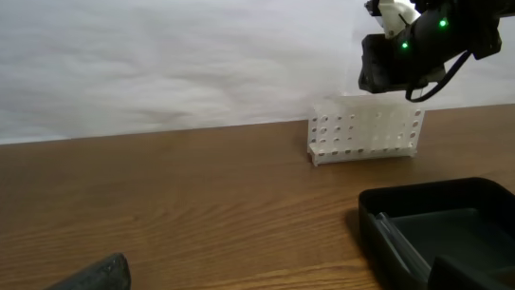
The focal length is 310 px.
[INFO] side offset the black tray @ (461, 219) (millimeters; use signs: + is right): +221
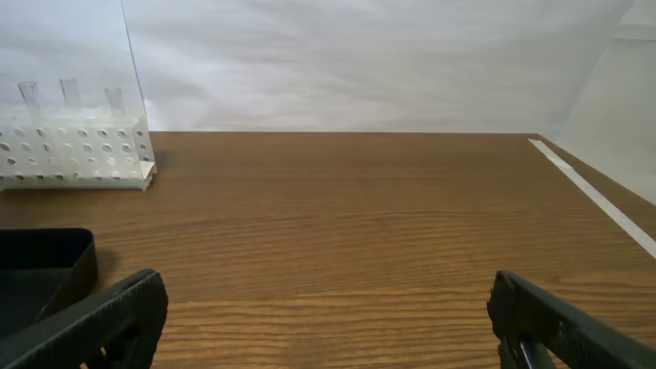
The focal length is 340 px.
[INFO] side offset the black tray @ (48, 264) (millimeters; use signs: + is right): -270
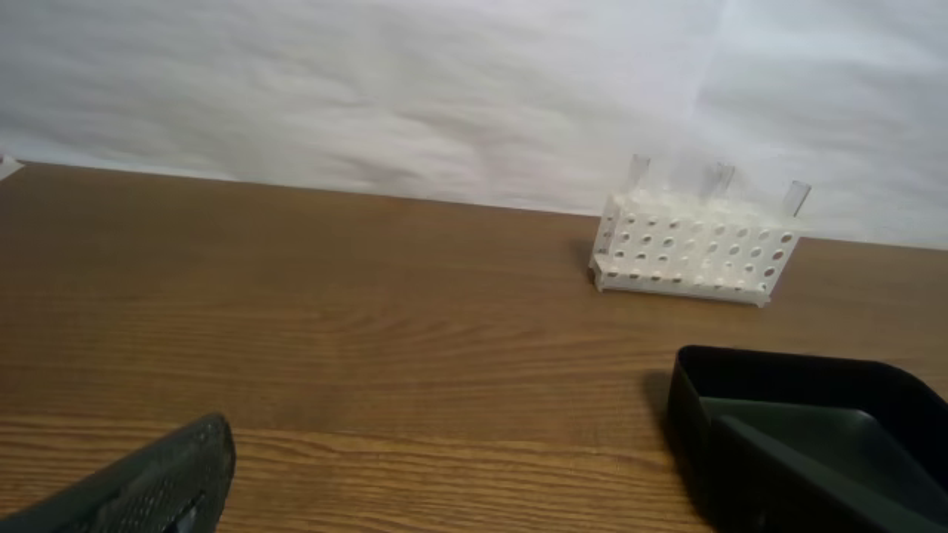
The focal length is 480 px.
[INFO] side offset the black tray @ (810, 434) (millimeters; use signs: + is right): +243
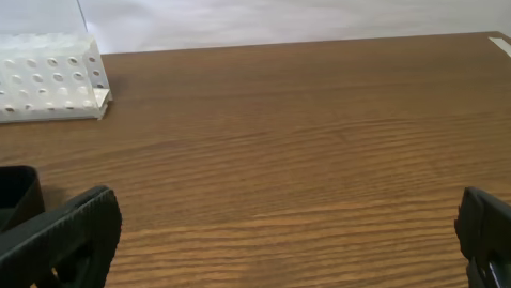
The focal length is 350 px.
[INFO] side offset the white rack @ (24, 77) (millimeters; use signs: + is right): -321
